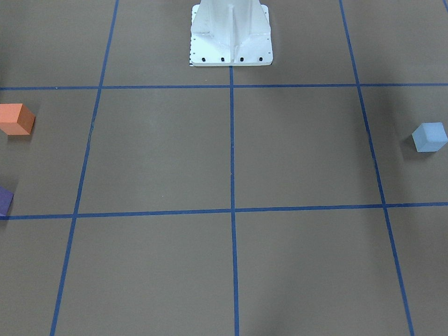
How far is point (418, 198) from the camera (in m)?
0.874
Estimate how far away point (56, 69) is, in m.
0.989
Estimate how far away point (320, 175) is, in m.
0.886
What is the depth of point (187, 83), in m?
0.995
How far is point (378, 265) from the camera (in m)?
0.791
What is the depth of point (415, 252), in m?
0.810
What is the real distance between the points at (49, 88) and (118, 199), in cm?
43.2
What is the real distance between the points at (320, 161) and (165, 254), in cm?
47.7
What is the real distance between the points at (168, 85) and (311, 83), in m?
0.444
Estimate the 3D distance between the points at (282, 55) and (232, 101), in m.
0.247
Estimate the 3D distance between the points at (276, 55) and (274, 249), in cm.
62.3
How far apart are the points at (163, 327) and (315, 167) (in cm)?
54.4
